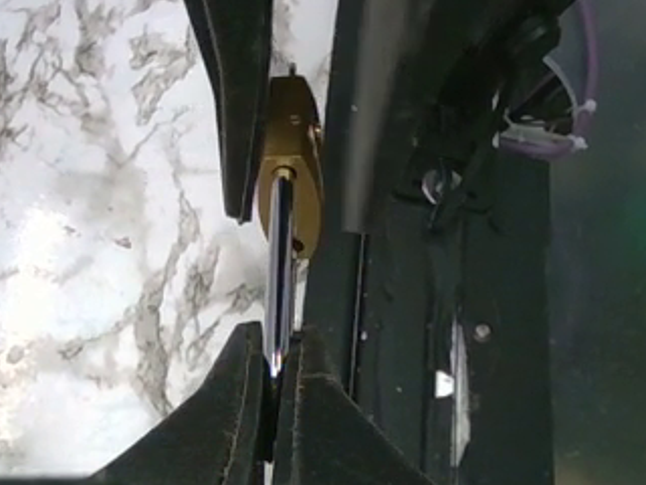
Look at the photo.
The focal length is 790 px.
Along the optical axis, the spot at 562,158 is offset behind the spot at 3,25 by 0.073 metres.
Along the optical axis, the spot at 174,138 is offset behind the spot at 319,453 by 0.403 metres.
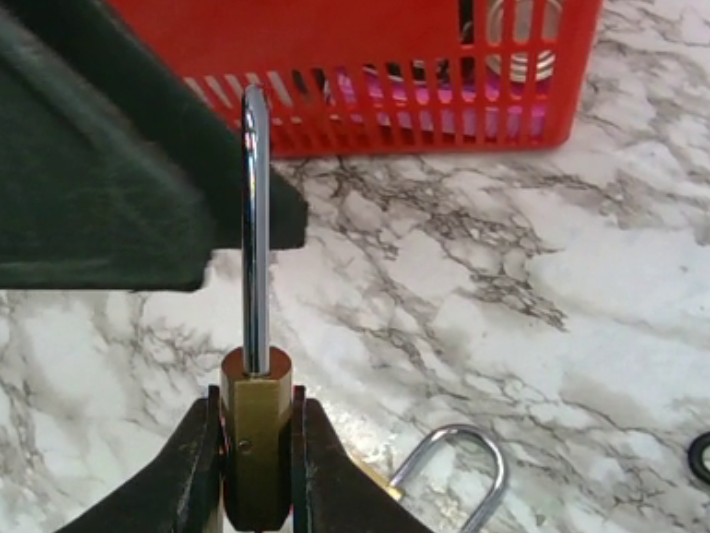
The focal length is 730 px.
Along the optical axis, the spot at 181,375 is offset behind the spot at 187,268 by 0.407 metres.
